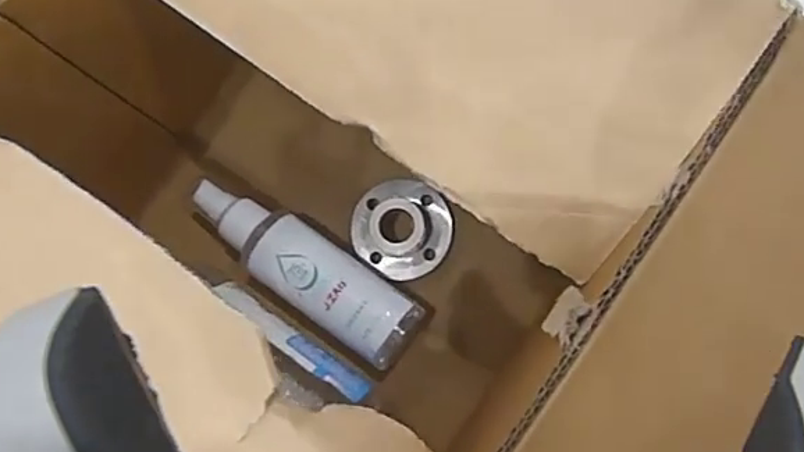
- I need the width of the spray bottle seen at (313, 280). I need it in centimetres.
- 3.7cm
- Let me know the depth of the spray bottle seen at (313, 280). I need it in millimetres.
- 321mm
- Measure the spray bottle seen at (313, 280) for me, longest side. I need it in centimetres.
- 13.4cm
